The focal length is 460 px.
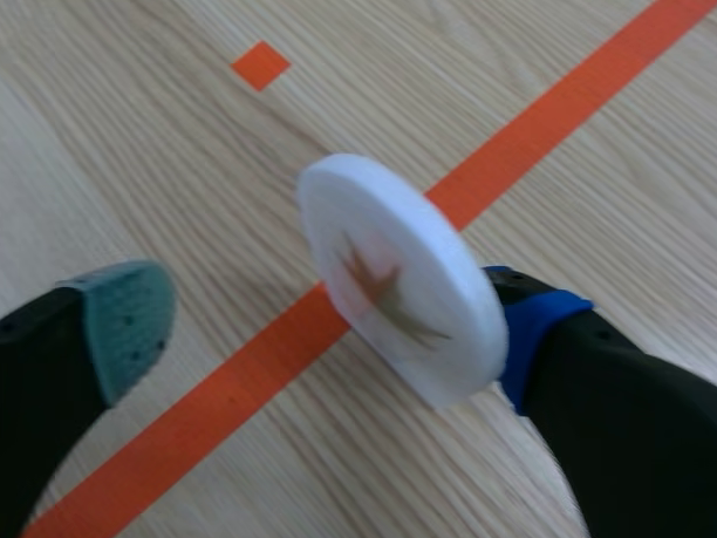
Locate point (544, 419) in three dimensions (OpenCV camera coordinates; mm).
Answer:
(39, 32, 96)

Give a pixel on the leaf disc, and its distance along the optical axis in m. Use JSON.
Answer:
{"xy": [390, 299], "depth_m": 0.103}

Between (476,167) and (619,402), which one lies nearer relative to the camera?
(619,402)

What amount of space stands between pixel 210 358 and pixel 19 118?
136 millimetres

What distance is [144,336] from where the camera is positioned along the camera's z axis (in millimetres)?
112

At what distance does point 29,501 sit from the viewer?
8.4 centimetres

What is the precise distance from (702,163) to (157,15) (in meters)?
0.238

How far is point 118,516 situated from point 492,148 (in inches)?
7.09

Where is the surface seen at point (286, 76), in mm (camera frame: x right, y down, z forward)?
(-30, -81, 193)

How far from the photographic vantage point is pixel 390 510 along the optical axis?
13.8 cm

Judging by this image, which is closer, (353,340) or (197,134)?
(353,340)

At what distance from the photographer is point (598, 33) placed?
19.4 centimetres

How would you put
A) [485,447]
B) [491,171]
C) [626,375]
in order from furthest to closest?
[491,171], [485,447], [626,375]

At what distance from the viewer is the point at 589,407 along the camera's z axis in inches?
3.22

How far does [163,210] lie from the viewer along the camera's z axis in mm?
174

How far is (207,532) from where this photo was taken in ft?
0.452

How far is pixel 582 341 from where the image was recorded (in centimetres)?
8.3

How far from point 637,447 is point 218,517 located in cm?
12.0
